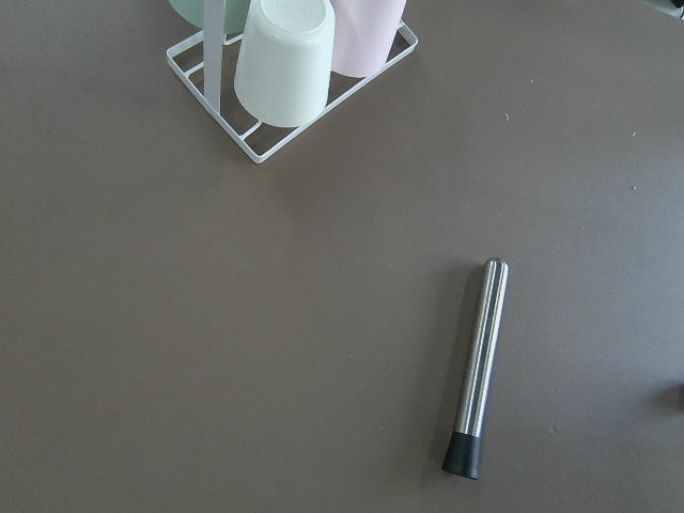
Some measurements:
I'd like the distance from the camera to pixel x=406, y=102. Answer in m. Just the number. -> 0.532
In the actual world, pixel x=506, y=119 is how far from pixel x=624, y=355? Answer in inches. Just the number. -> 11.3
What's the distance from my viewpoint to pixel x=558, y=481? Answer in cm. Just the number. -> 47.8
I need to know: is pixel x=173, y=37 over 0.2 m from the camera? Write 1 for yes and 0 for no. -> 1
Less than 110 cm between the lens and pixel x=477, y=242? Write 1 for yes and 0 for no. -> 1
